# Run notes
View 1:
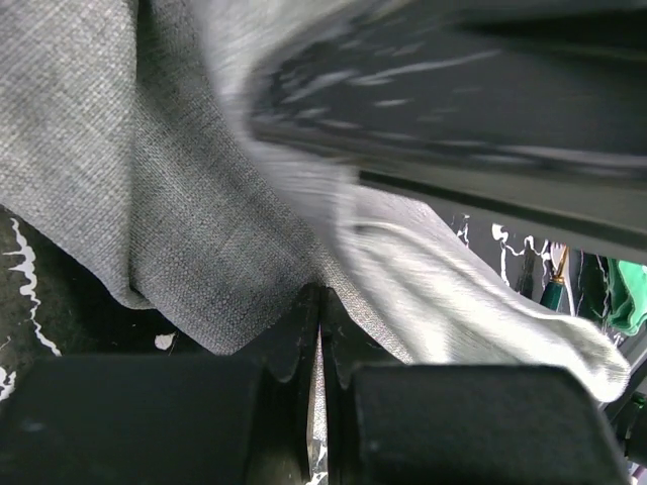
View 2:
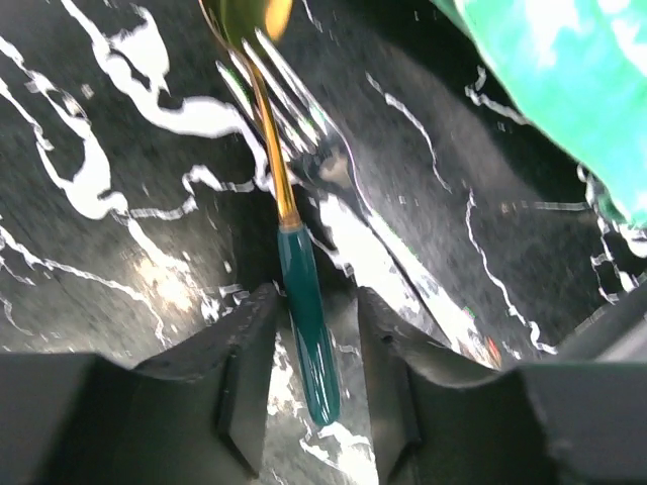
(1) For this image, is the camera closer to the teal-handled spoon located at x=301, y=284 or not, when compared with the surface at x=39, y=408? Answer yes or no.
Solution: no
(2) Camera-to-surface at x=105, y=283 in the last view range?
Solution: about 143 millimeters
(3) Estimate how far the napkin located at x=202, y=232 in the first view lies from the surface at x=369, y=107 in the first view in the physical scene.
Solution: about 83 millimeters
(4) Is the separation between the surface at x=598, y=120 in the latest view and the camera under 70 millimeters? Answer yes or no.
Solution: no
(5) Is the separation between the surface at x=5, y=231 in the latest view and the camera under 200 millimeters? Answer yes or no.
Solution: yes
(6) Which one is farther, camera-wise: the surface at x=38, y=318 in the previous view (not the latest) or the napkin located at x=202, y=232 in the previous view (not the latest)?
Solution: the napkin located at x=202, y=232 in the previous view (not the latest)
